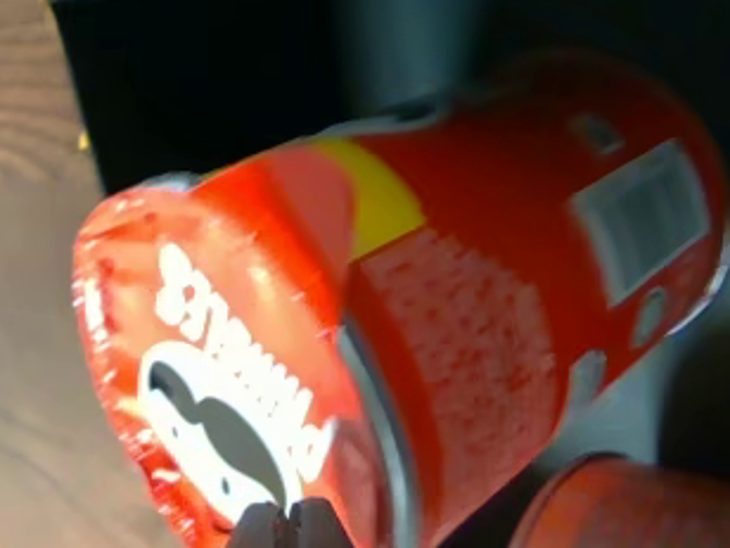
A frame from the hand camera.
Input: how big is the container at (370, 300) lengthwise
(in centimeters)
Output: 11.5
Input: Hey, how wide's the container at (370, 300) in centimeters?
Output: 5.6
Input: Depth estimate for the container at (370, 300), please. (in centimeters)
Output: 9.1
